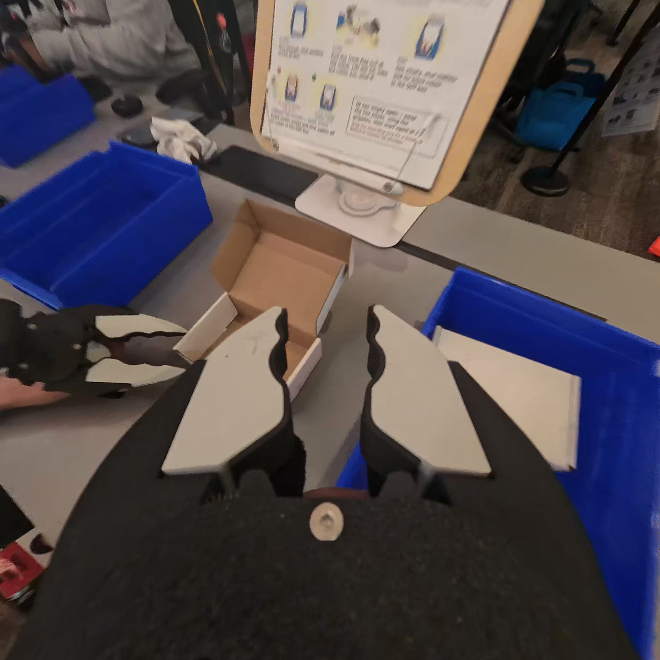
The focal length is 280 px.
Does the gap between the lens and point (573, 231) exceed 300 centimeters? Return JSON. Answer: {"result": false}
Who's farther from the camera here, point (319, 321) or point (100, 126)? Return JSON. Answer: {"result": "point (100, 126)"}
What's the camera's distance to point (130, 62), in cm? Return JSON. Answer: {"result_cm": 92.1}
